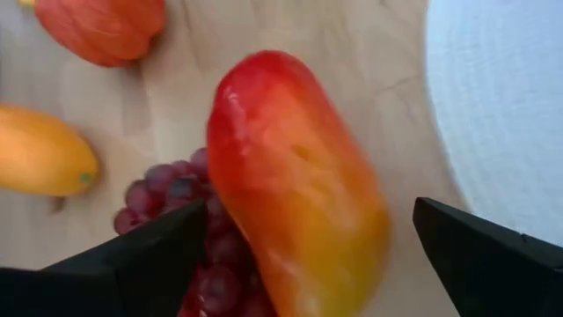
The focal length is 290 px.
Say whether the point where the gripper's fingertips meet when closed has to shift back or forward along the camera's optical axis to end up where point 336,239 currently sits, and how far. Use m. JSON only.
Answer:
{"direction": "back", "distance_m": 0.017}

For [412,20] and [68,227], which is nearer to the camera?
[412,20]

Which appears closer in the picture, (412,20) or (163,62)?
(412,20)

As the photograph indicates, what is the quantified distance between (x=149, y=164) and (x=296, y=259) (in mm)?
141

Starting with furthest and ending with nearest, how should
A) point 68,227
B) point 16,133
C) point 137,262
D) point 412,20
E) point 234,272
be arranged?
point 68,227, point 16,133, point 412,20, point 234,272, point 137,262

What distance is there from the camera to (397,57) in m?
0.143

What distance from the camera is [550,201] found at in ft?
0.358

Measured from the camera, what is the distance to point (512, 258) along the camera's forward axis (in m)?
0.065

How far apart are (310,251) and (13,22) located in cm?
39.1

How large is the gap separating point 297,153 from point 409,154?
0.065 meters

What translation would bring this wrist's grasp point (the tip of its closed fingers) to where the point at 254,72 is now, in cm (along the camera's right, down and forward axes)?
(-2.2, -5.3, 0.3)

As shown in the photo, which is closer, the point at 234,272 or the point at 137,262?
the point at 137,262

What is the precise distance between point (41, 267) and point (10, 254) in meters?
0.042

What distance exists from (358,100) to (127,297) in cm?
12.7

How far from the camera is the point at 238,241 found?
12.5 cm

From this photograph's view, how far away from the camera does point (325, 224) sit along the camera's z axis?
3.63 inches

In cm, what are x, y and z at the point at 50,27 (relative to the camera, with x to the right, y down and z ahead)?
(-14.0, -8.0, 17.0)

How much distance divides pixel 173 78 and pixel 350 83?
0.122 m

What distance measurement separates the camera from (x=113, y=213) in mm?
196

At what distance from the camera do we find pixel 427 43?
137 millimetres

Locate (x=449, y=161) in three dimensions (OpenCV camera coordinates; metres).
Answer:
(0.074, 0.001, 0.126)

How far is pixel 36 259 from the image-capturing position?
219 millimetres

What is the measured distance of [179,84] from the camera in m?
0.194

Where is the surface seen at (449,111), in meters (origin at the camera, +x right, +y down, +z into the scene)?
(0.075, -0.022, 0.128)

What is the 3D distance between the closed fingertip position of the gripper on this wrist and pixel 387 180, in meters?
0.048

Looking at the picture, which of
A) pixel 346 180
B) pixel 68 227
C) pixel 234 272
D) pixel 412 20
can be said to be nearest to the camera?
pixel 346 180

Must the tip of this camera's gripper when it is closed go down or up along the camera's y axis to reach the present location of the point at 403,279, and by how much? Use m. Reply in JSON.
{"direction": "down", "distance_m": 0.034}
